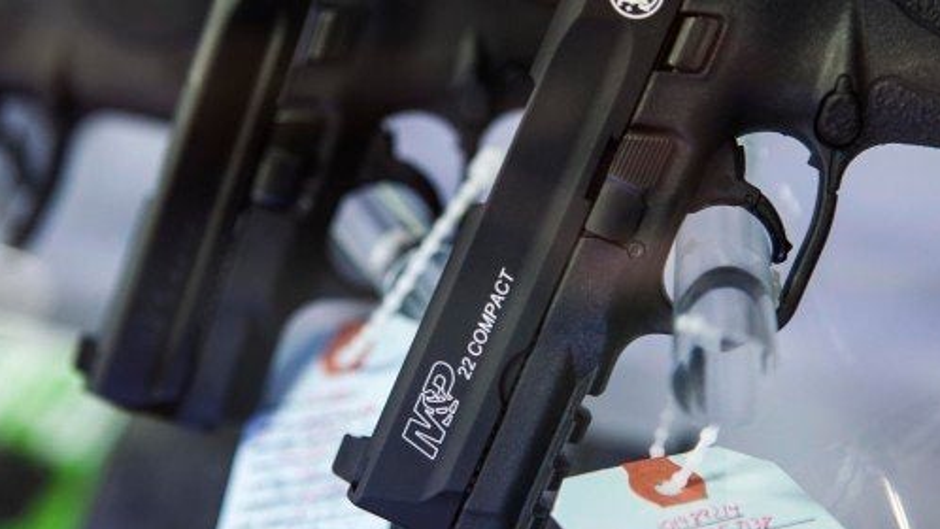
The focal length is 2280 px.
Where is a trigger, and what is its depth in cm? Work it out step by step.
Position in the image: (744, 197)
Edges: (714, 157), (789, 254)
Apparent size = sqrt((789 - 714)**2 + (254 - 157)**2) = 123 px
Real size ~ 2.3 cm
Distance = focal length * real size / apparent size = 2280 * 2.3 / 123 = 42.6 cm
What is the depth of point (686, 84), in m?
0.42
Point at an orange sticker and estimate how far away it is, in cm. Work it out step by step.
Position in the image: (657, 477)
Edges: (623, 469), (706, 495)
Apparent size = sqrt((706 - 623)**2 + (495 - 469)**2) = 87 px
Real size ~ 1.7 cm
Distance = focal length * real size / apparent size = 2280 * 1.7 / 87 = 44.6 cm
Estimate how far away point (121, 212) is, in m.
0.60
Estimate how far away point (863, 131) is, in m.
0.42
